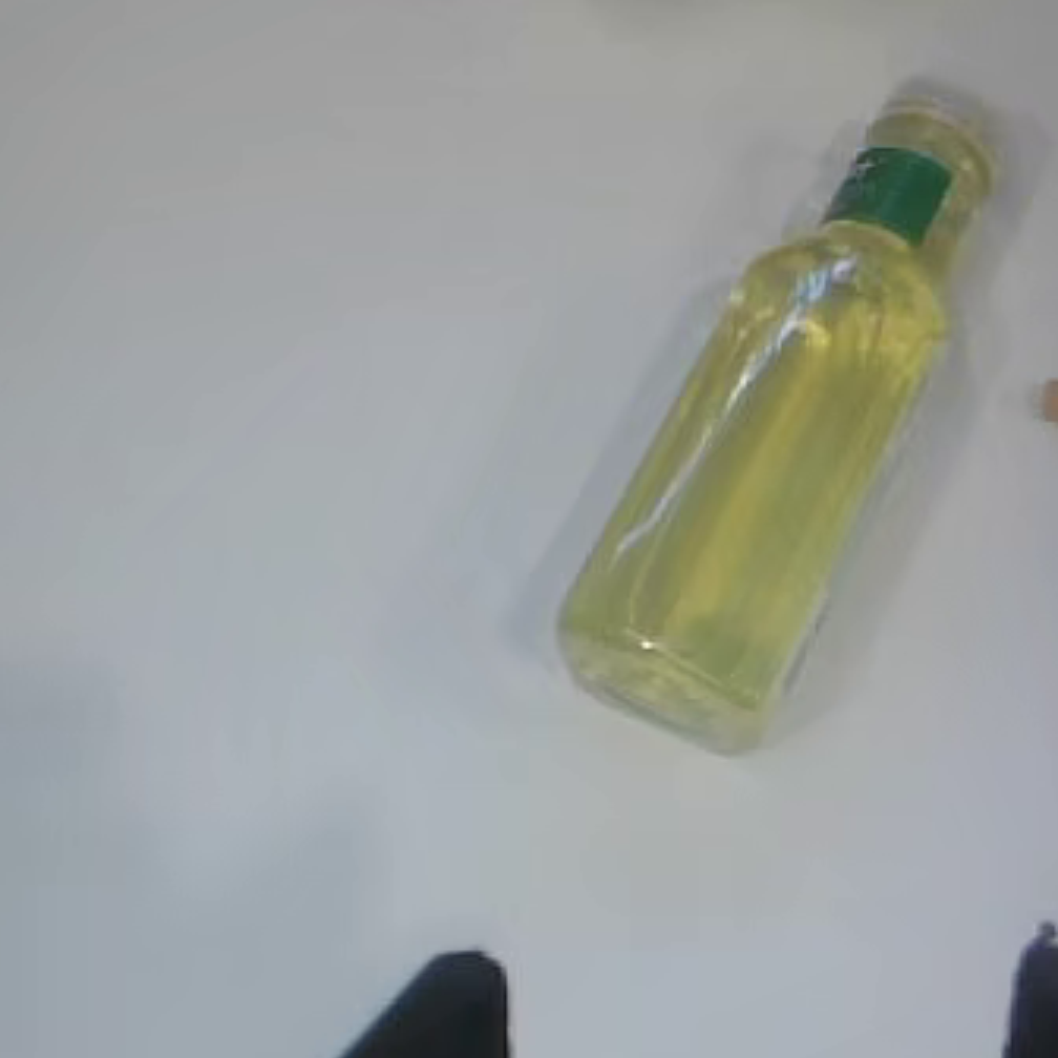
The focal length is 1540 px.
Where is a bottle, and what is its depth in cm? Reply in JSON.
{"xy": [691, 612], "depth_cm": 38.6}
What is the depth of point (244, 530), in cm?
45.5
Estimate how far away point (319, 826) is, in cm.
42.6
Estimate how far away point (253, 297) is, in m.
0.481
